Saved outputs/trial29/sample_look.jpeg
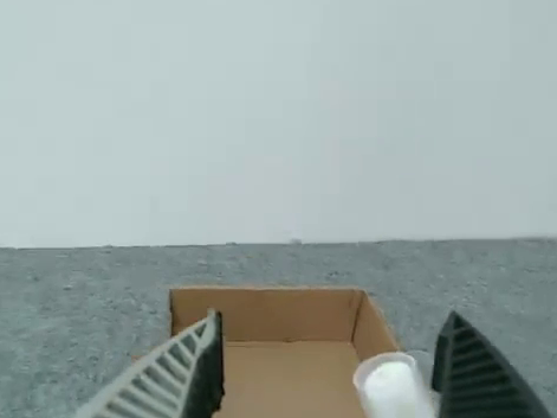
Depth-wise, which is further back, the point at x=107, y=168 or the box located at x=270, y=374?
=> the point at x=107, y=168
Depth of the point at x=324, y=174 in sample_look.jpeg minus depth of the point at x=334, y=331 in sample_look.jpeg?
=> 5.4 inches
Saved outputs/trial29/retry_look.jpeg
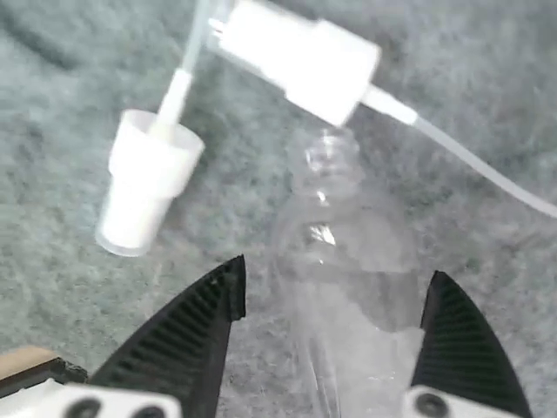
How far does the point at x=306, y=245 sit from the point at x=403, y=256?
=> 1.4 inches
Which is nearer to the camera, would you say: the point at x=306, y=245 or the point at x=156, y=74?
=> the point at x=156, y=74
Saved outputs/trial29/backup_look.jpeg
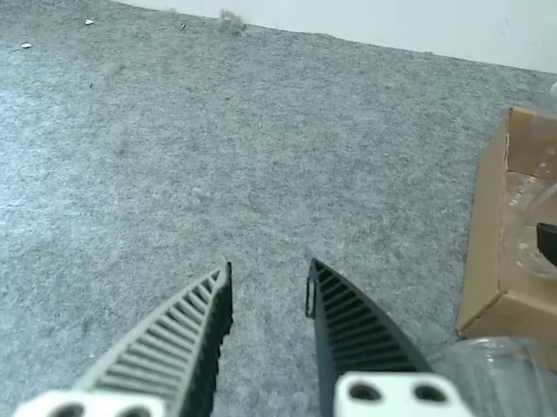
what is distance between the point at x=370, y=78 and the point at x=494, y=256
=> 9.0 inches
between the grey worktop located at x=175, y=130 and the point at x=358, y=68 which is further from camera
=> the point at x=358, y=68
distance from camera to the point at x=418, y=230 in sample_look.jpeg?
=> 28.1 inches
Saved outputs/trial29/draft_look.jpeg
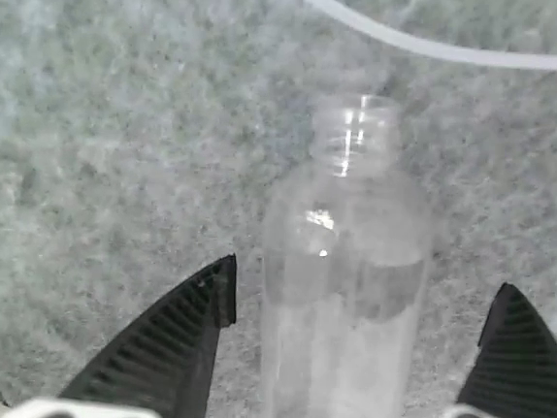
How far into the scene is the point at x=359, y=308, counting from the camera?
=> 5.1 inches
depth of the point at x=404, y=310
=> 5.6 inches
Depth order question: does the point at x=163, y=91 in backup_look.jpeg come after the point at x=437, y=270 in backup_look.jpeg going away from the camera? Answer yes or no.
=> yes
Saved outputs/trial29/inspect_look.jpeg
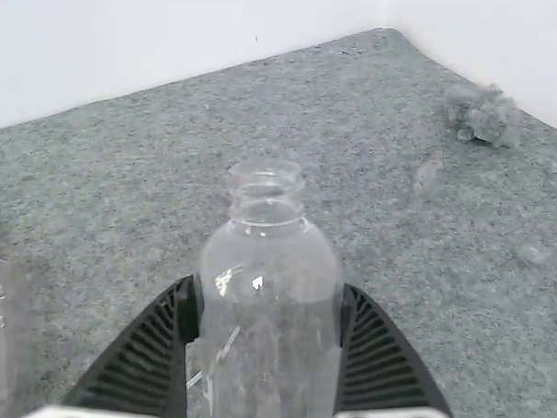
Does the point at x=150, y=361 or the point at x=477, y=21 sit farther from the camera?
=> the point at x=477, y=21
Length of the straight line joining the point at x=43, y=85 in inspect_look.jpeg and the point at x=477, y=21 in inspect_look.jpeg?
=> 17.9 inches
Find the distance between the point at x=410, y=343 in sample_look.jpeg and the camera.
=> 20.6 inches
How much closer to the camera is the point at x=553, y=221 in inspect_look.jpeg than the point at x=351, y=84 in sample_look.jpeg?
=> 11.5 inches
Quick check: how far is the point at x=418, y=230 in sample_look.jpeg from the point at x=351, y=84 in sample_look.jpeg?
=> 9.0 inches
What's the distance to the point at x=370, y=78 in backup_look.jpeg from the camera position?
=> 14.8 inches
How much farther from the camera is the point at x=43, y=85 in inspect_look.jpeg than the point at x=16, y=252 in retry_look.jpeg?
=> 10.8 inches
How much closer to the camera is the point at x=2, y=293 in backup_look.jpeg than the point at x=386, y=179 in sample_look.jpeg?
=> 16.9 inches
